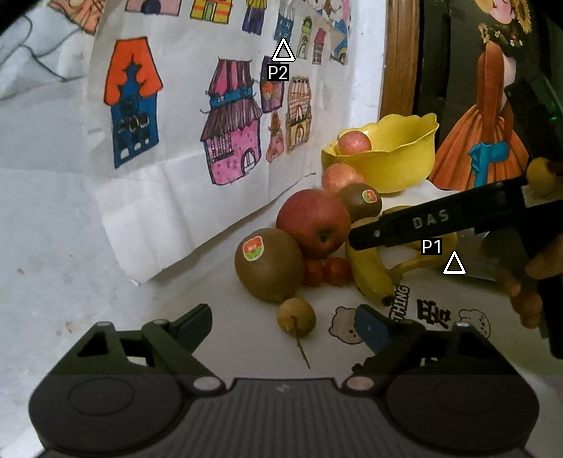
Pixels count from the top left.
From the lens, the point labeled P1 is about 25.8 cm away.
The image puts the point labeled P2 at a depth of 23.1 cm.
